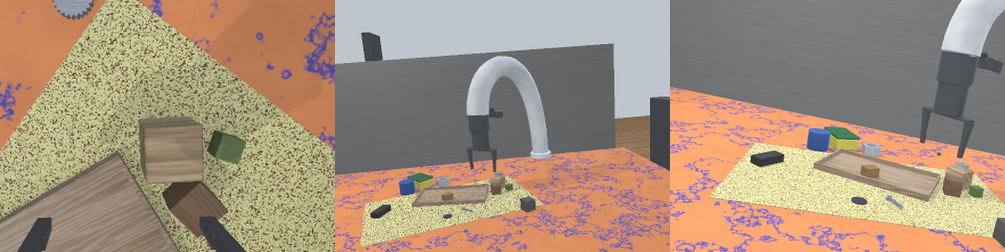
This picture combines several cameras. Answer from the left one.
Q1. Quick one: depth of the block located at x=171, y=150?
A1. 0.199 m

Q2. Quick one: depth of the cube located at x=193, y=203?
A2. 0.219 m

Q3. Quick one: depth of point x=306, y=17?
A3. 0.240 m

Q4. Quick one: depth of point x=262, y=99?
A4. 0.245 m

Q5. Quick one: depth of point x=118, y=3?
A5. 0.208 m

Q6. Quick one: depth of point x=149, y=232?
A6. 0.245 m

